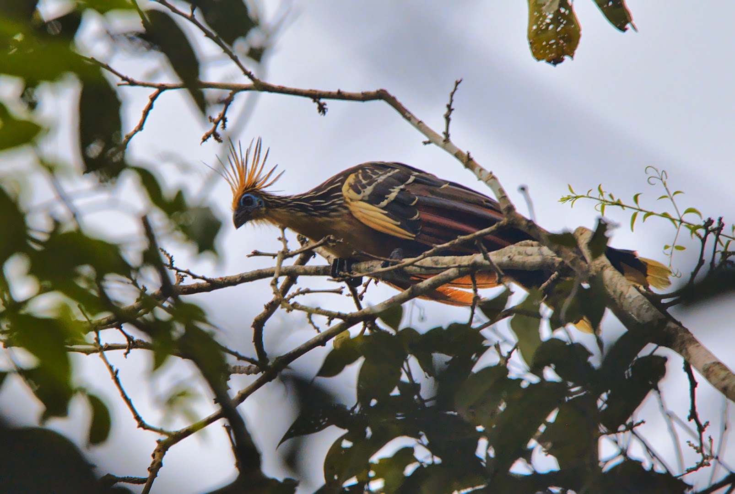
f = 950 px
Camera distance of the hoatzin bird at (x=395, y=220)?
124.0 cm
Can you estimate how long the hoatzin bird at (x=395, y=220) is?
60.0 cm
